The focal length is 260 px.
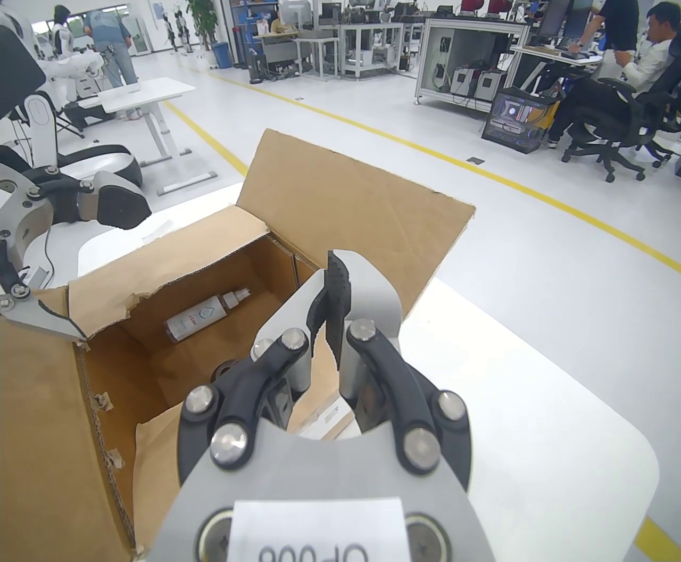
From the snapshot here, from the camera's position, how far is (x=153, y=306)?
375 mm

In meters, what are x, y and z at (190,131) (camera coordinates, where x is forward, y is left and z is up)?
(2.792, 1.527, 1.610)

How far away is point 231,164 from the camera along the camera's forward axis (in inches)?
87.77

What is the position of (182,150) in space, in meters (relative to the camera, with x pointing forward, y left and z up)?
(2.465, 1.421, 1.226)

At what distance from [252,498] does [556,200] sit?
2.319 metres

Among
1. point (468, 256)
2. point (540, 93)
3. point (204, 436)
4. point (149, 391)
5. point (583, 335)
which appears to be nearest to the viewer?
point (204, 436)

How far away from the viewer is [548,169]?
1.915m

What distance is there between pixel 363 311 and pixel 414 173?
7.094 ft

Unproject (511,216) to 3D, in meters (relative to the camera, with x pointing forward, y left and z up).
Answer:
(1.552, -1.167, 0.377)

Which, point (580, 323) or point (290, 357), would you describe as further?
point (580, 323)

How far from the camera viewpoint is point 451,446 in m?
0.061

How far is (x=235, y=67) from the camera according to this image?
488.3 cm

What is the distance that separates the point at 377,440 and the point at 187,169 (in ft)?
8.728

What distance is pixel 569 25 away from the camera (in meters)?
1.940

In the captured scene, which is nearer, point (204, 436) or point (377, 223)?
point (204, 436)

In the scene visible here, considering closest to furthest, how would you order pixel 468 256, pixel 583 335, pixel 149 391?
pixel 149 391 < pixel 583 335 < pixel 468 256

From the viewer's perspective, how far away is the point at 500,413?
0.312 m

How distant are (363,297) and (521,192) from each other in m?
2.205

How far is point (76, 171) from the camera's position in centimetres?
162.4

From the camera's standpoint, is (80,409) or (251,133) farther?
(251,133)

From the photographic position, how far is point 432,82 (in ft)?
9.898

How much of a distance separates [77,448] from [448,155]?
2.599m

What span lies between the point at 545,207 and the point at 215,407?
7.126 ft
